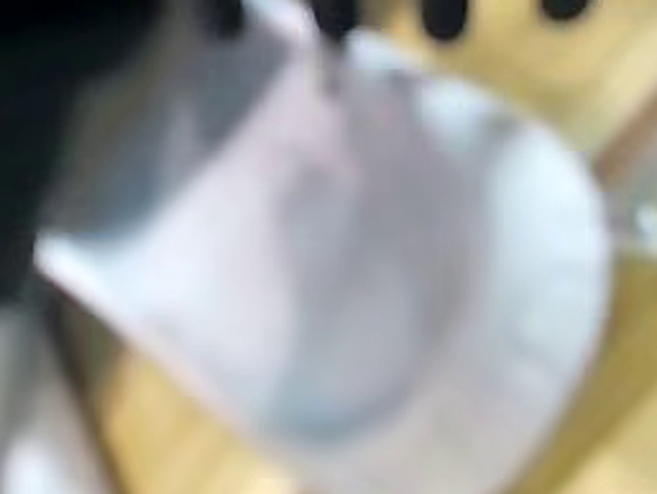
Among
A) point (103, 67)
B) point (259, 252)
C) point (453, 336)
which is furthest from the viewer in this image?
point (259, 252)

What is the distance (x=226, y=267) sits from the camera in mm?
178

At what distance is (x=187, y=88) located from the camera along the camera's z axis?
19.1 cm

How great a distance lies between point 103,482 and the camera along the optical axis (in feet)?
0.725

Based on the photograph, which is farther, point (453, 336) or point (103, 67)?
point (453, 336)

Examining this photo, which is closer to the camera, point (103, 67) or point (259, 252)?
point (103, 67)

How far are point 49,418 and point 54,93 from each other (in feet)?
0.561

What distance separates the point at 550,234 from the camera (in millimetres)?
142

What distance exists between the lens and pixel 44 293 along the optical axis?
0.264 m

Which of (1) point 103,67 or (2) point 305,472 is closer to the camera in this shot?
(1) point 103,67

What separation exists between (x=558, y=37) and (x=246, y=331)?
0.104 metres

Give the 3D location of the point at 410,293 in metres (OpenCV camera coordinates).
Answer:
(0.016, 0.009, 0.154)

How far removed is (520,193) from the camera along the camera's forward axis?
145 mm

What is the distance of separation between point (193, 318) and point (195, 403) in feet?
0.172

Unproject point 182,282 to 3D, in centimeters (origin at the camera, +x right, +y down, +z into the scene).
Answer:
(-3.2, 0.7, 18.3)

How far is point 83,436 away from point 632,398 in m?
0.209

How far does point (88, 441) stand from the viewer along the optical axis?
0.753 ft

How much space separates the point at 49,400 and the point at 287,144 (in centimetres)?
10.6

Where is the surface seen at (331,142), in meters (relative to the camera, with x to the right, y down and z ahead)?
(0.001, -0.022, 0.168)

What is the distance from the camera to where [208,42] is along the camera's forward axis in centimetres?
18.4

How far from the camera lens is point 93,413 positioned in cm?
23.9

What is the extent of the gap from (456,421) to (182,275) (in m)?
0.070

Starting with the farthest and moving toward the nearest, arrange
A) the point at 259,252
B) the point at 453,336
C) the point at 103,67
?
the point at 259,252 → the point at 453,336 → the point at 103,67
